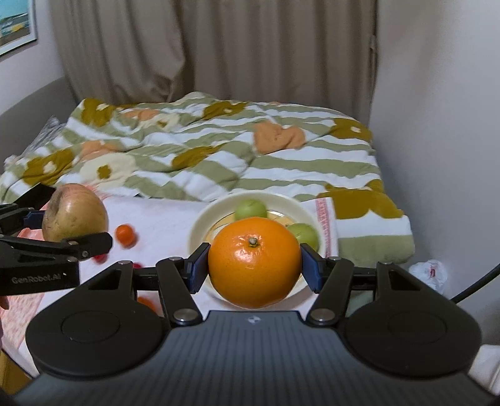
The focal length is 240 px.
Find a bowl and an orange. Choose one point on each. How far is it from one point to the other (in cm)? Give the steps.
Bowl: at (283, 209), depth ≈ 38.9 cm
Orange: at (254, 255), depth ≈ 11.1 cm
Difference across the image ≈ 5.1 cm
Depth difference = 38.9 − 11.1 = 27.8 cm
Total distance = √(difference across the image² + depth difference²) = √(5.1² + 27.8²) = 28.3 cm
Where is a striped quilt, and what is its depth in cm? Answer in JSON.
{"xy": [190, 148], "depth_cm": 91.4}
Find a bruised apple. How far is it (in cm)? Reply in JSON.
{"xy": [75, 212], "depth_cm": 14.5}
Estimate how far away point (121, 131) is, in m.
1.000
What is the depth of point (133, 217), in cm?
40.6
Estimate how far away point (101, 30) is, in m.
0.993
